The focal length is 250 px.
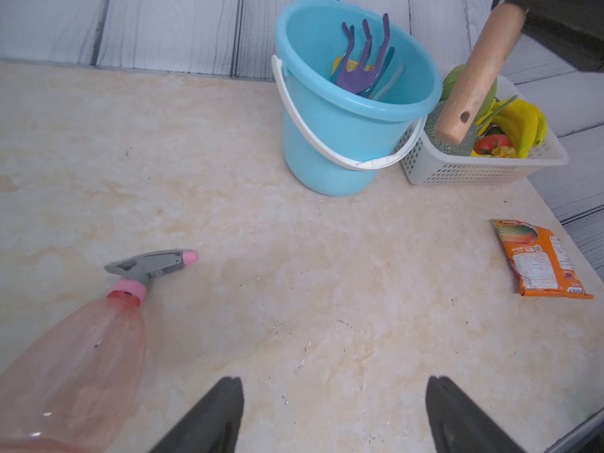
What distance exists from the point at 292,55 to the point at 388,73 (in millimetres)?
179

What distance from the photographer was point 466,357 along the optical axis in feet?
1.086

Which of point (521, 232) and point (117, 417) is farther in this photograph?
point (521, 232)

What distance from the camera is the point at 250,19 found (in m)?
0.480

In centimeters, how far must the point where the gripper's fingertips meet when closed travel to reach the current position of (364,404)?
24.6

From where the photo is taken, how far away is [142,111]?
435 millimetres

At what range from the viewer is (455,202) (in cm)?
48.2

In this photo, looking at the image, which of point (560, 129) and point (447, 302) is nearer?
point (447, 302)

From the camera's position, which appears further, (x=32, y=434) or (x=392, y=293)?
(x=392, y=293)

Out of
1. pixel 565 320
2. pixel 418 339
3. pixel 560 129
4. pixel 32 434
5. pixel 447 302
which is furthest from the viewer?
pixel 560 129

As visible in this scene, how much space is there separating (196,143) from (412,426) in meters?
0.476

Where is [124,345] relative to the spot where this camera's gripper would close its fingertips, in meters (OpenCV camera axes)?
(-0.166, 0.045, 0.145)

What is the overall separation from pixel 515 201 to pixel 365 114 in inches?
19.33

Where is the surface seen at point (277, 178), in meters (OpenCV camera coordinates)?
(-0.036, -0.071, 0.421)

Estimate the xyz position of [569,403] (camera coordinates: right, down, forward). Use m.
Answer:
(0.397, 0.245, 0.323)

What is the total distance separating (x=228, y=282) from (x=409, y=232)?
0.296 m

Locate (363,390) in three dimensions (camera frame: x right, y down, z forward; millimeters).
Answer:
(75, 185, 289)

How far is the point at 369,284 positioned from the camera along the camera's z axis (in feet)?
1.174

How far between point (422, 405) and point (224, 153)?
43.7 cm

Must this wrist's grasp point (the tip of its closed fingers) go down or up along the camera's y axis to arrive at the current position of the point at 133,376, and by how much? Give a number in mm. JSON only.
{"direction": "down", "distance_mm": 70}

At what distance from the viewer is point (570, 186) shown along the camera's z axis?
53.1 cm

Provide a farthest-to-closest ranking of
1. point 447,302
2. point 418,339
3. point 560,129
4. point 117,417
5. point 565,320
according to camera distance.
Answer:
point 560,129 → point 565,320 → point 447,302 → point 418,339 → point 117,417

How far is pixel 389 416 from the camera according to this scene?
28.0cm

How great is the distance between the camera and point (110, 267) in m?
0.303

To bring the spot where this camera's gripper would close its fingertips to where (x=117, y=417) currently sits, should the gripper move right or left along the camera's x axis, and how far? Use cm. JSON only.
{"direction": "left", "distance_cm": 15.7}

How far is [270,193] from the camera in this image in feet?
1.324

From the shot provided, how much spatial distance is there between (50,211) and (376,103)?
39.2 cm
